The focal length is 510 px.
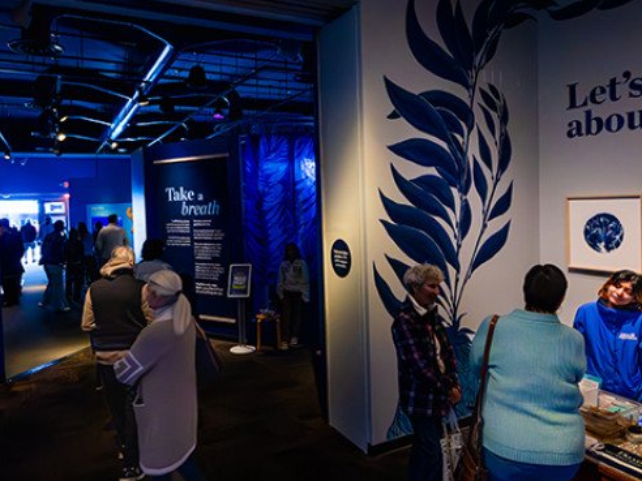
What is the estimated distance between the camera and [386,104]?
163 inches

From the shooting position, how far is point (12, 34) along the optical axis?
7734 mm

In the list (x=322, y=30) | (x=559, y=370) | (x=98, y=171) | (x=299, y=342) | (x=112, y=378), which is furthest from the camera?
(x=98, y=171)

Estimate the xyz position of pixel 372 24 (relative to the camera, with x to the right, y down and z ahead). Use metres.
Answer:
(0.38, -1.67, 4.06)

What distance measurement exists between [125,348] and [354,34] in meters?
2.96

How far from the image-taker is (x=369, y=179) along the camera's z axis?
408 centimetres

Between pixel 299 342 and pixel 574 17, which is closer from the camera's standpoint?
pixel 574 17

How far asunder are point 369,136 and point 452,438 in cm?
229

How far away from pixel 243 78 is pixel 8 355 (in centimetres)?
655

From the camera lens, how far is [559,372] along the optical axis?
2.18m

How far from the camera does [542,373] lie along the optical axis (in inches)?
86.1

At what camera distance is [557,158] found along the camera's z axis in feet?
16.0

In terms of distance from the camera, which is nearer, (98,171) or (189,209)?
(189,209)

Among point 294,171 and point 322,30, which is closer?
point 322,30

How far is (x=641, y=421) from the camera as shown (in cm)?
286

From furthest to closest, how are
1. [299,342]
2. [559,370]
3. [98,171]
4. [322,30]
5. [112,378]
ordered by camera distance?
[98,171], [299,342], [322,30], [112,378], [559,370]

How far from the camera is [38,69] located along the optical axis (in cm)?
953

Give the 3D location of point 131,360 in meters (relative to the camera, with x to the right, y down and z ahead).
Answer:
(-0.97, 0.61, 2.49)

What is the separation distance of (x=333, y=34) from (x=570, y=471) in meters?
3.52

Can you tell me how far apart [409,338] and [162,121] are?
11653mm

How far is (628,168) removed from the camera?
4.31 metres

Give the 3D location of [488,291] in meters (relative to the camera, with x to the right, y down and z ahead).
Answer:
(1.50, 0.47, 4.73)

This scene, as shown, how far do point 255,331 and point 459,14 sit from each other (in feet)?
17.4
